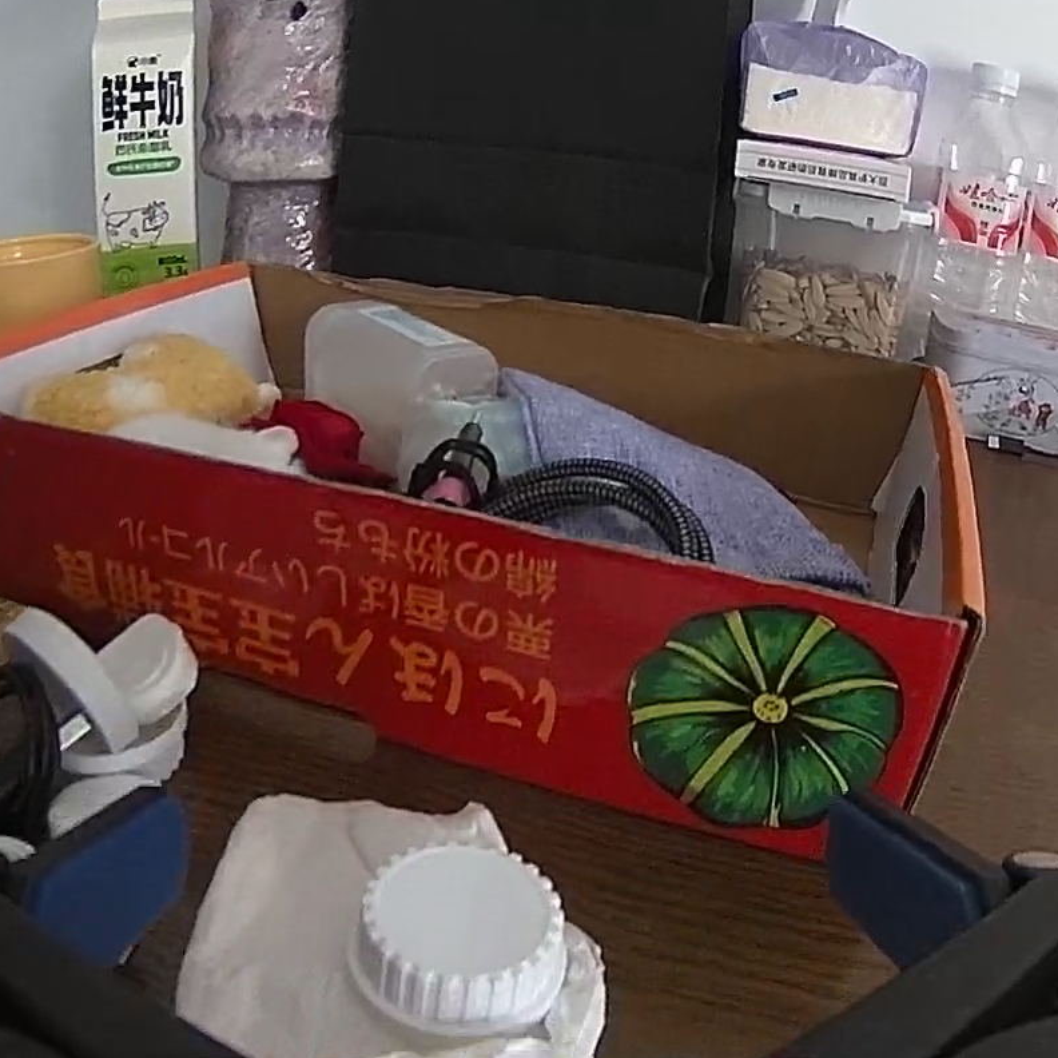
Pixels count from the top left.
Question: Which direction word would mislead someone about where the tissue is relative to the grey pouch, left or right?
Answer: Right

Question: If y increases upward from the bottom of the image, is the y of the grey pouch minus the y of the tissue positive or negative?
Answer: Positive

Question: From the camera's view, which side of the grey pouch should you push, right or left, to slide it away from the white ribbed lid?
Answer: Left

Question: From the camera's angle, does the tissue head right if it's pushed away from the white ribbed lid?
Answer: No

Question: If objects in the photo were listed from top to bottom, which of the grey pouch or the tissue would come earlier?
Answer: The grey pouch

